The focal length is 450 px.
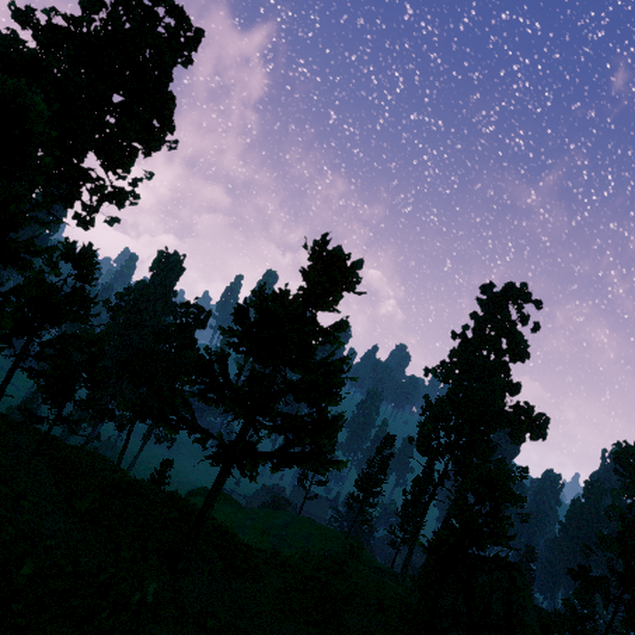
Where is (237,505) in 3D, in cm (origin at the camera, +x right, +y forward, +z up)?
(-1290, 7392, -3050)

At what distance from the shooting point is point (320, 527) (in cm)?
6626

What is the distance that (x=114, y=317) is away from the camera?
81.5m

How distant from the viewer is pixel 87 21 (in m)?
25.4

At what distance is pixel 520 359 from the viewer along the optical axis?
5289 cm

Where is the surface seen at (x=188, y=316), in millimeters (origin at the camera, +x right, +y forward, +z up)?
(-14610, 52263, 188)

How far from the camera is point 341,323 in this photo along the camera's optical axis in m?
14.0

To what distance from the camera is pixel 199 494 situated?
72.6 metres

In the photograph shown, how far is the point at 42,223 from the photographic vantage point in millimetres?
7221

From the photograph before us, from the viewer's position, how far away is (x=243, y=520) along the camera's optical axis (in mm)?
67387

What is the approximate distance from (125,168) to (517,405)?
47053 mm

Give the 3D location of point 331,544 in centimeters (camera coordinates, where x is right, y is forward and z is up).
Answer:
(199, 6236, -3159)

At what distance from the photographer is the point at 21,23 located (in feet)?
75.7
